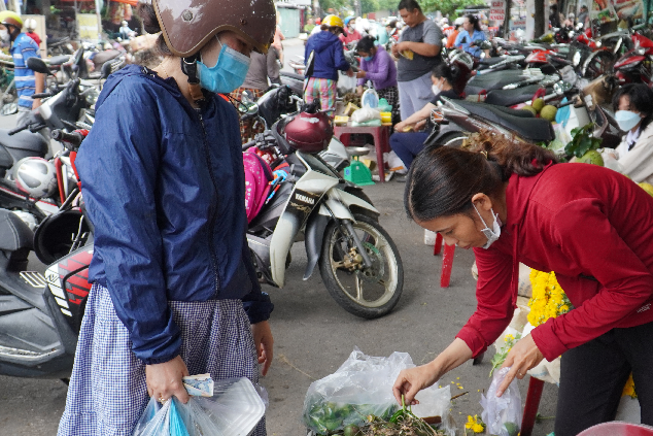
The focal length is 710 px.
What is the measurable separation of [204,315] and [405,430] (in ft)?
2.26

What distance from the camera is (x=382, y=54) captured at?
33.2ft

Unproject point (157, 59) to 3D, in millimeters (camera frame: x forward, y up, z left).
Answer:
(1933, 424, 453)

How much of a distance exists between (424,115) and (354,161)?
4.37 feet

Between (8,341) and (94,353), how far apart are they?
1.62 meters

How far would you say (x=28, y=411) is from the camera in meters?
3.52

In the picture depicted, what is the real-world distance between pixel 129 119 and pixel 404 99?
678cm

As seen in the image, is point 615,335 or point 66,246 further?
point 66,246

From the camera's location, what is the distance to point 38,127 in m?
6.00

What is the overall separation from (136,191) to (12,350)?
6.29 feet

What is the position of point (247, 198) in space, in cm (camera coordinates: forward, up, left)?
(441, 12, 49)

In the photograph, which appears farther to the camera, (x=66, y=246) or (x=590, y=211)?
(x=66, y=246)

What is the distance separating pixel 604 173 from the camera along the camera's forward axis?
1994 millimetres

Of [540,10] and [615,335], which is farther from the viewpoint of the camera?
[540,10]

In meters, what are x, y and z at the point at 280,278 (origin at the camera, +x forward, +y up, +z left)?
(4.37, -0.37, 0.28)

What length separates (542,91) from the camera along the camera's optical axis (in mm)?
9153

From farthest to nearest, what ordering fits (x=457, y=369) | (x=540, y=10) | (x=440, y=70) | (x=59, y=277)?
(x=540, y=10)
(x=440, y=70)
(x=457, y=369)
(x=59, y=277)

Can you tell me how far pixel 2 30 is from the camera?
60.3 ft

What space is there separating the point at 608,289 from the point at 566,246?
0.19 metres

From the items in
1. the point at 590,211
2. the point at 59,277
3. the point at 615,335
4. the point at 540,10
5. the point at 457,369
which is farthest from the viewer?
the point at 540,10

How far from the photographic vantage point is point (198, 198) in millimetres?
1857

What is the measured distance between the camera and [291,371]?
3920mm

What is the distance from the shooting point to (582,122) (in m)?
6.24
